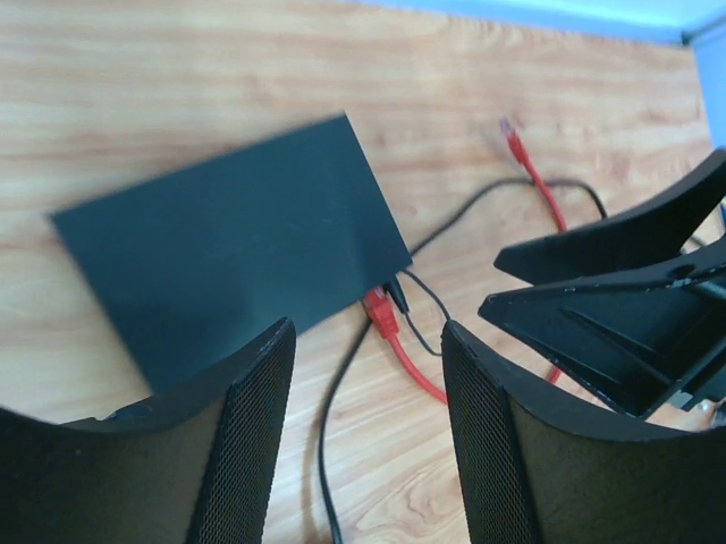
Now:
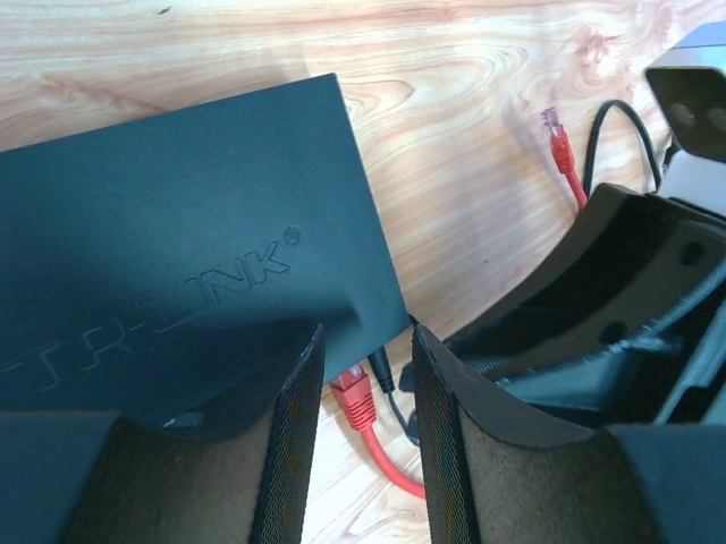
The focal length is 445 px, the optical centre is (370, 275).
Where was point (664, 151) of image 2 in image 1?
hidden
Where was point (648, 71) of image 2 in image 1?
moved
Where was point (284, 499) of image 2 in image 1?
on the gripper
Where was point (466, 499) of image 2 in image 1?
on the gripper
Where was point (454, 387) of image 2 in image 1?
on the gripper
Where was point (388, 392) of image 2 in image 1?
moved
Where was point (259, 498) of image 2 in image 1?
on the gripper
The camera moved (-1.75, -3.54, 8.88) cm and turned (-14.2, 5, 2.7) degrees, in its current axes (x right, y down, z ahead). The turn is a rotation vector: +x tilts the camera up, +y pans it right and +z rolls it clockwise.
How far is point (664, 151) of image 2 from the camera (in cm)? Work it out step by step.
Same point in image 1: hidden, so can't triangulate
Depth by eye ≈ 36.9 cm
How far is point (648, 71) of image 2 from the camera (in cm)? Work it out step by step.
Same point in image 1: it moved, so can't triangulate
Depth by eye ≈ 16.3 cm
